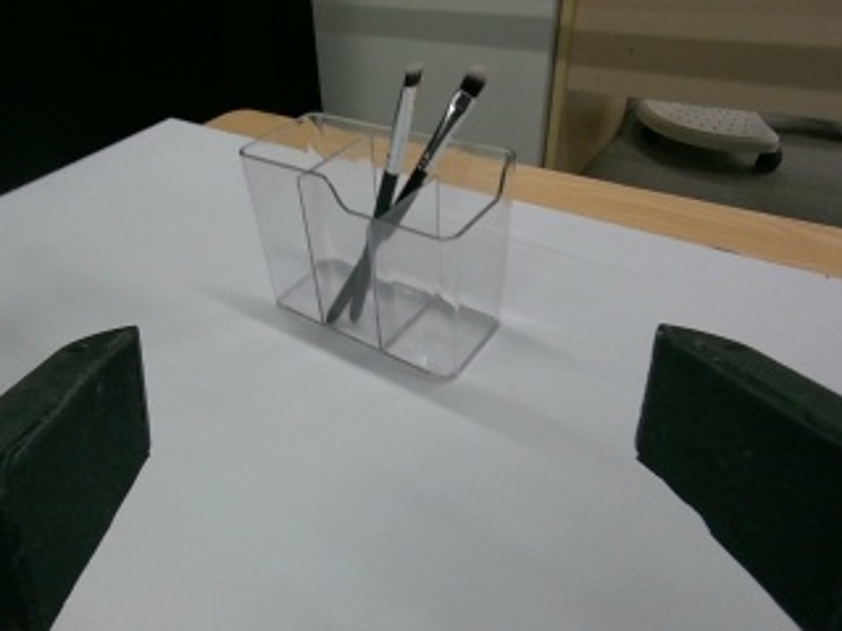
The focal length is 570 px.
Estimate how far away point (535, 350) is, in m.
0.300
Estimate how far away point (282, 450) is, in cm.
26.8
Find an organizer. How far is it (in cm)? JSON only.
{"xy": [430, 251], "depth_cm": 24.4}
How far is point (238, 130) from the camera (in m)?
0.647
